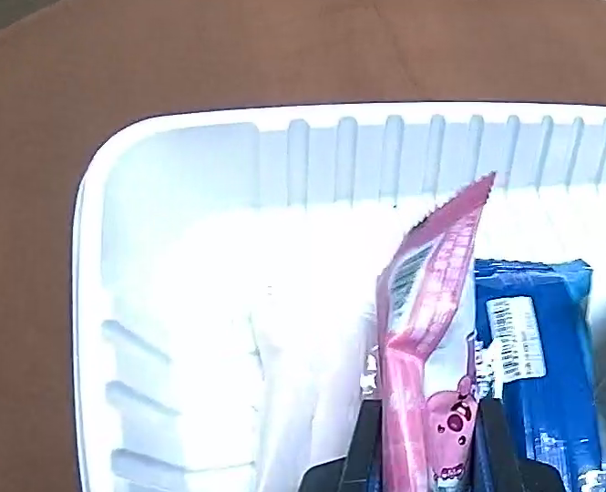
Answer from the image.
[request] Please tell me the depth of the dark blue packet at (538,367) as seen from the camera.
[reply] I'd estimate 12.4 centimeters.
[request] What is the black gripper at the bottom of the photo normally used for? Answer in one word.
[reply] Grasping
[request] Can you tell how much farther the camera is from the surface at (170,131) than from the surface at (466,368)?
[reply] The surface at (170,131) sits 6.0 centimeters further back.
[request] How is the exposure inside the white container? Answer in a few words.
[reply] Very bright and overexposed
[request] Which object lies further away from the lens, the pink packet at (437,422) or the white ribbed tray at (118,331)?
[reply] That's the white ribbed tray.
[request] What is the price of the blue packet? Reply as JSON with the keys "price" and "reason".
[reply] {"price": null, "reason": "The price can't be told from the photo."}
